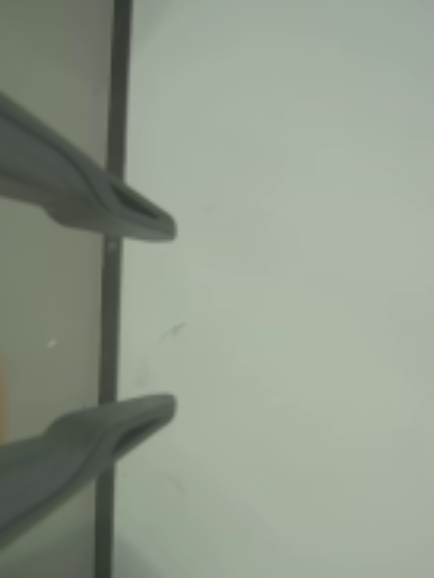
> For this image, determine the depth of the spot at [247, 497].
22.7 inches
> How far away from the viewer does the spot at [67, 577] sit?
27.9 inches
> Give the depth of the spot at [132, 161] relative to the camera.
32.0 inches
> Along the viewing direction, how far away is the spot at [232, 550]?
22.8 inches
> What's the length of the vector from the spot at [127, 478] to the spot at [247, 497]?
10.9 inches
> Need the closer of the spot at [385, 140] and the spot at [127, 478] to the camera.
the spot at [385, 140]
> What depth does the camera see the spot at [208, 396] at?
25.2 inches
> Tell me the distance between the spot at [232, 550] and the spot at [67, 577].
15.6 inches
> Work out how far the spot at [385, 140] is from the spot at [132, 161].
19.2 inches
